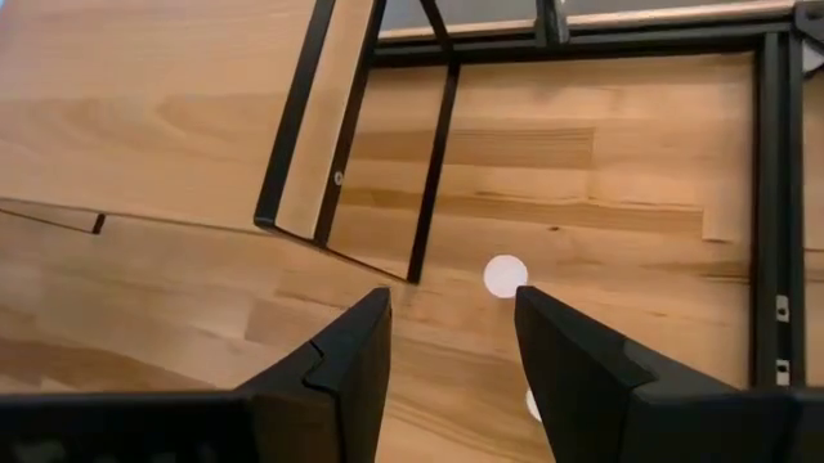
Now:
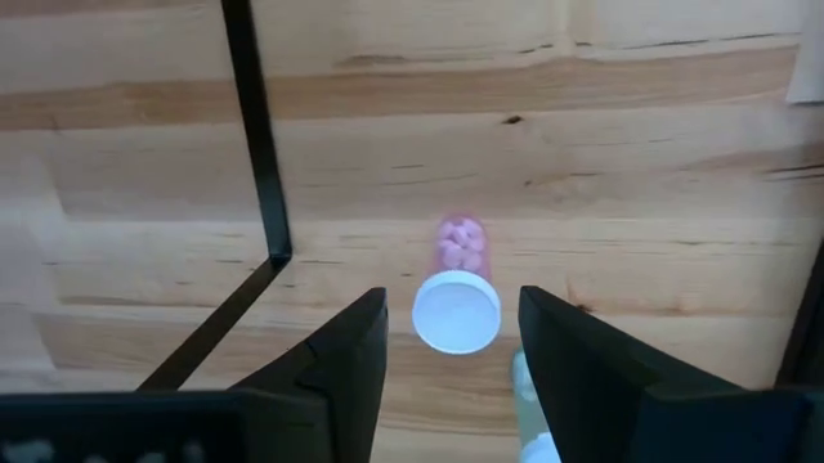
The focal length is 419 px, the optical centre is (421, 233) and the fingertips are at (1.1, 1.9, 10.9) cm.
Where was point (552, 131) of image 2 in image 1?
[575, 237]
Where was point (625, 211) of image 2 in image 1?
[616, 288]
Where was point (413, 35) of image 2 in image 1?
[509, 185]
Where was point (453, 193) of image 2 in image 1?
[516, 263]
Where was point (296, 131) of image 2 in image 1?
[442, 220]
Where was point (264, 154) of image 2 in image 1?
[424, 228]
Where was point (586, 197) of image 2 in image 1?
[593, 275]
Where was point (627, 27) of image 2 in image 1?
[615, 193]
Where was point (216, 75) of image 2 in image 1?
[416, 191]
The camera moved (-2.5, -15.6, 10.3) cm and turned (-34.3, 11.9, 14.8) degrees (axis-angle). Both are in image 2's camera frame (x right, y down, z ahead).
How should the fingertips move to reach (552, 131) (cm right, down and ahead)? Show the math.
Match in image 1: (575, 237)
Lens distortion: small
With the camera's turn undone = (575, 237) rotated by (34.3, -11.9, -14.8) degrees = (462, -75)
Disparity in y = -75 − 131 = -206 px
Pixels from centre = -75 − 233 = -308 px
Depth = (focal length × move down − pixels from centre × move ahead) ÷ disparity = (419 × (-15.6) − (-308) × 10.3) ÷ (-206) = (-6536.4 − (-3172.4)) ÷ (-206) = -3364 ÷ (-206) = 16.3 cm
Right of the camera = (x − centre x) × depth ÷ focal length = (552 − 421) × 16.3 ÷ 419 = 5.1 cm
Down from the camera = (y − centre y) × depth ÷ focal length = (131 − 233) × 16.3 ÷ 419 = -4.0 cm
From the fingertips = (right, down, depth) − fingertips = (5.1, -4.0, 16.3) − (1.1, 1.9, 10.9) = (4.0, -5.9, 5.4) cm
Would the fingertips close on that exact spot? no
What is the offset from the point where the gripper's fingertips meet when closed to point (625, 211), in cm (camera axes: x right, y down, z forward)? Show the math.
Match in image 1: (616, 288)
Lens distortion: small
With the camera's turn undone = (616, 288) rotated by (34.3, -11.9, -14.8) degrees = (510, -18)
Disparity in y = -18 − 211 = -229 px
Pixels from centre = -18 − 233 = -251 px
Depth = (focal length × move down − pixels from centre × move ahead) ÷ disparity = (419 × (-15.6) − (-251) × 10.3) ÷ (-229) = (-6536.4 − (-2585.3)) ÷ (-229) = -3951.1 ÷ (-229) = 17.3 cm
Right of the camera = (x − centre x) × depth ÷ focal length = (625 − 421) × 17.3 ÷ 419 = 8.4 cm
Down from the camera = (y − centre y) × depth ÷ focal length = (211 − 233) × 17.3 ÷ 419 = -0.9 cm
From the fingertips = (right, down, depth) − fingertips = (8.4, -0.9, 17.3) − (1.1, 1.9, 10.9) = (7.3, -2.8, 6.4) cm
Would the fingertips close on that exact spot? no
